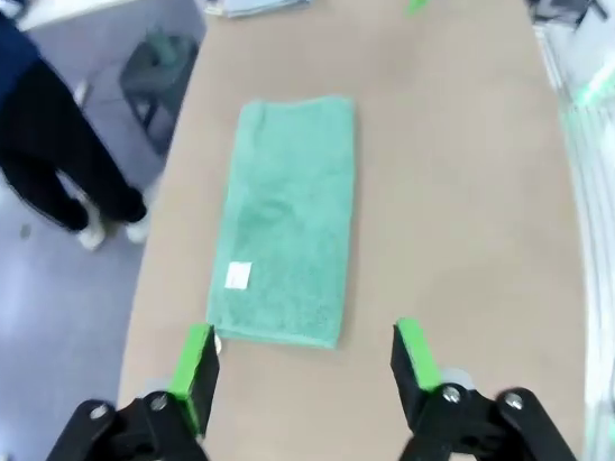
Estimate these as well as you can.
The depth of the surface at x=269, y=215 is 53 centimeters.
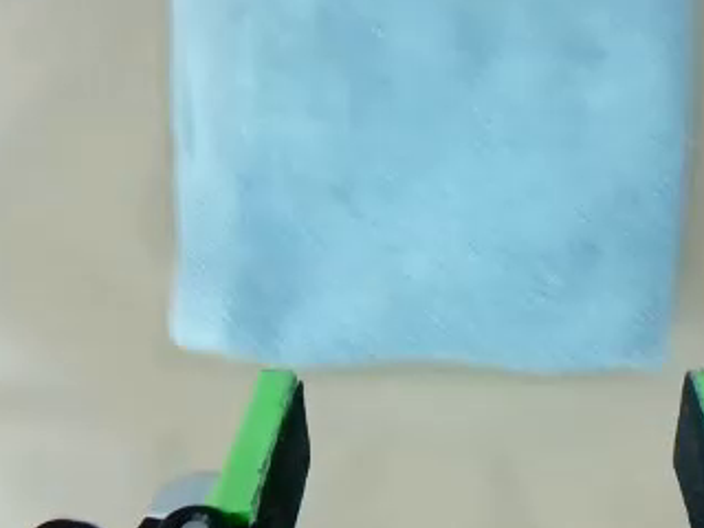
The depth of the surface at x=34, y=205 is 33 centimeters.
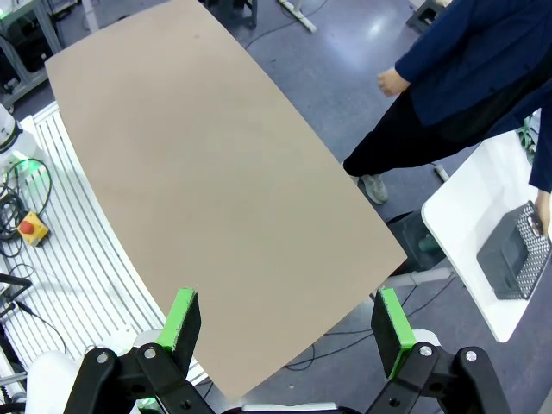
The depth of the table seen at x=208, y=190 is 76 centimeters.
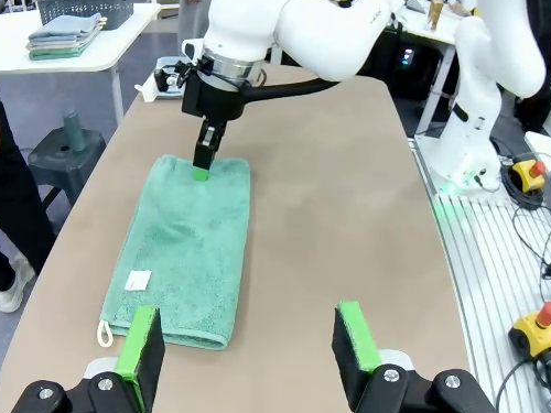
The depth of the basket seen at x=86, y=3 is 105 centimeters.
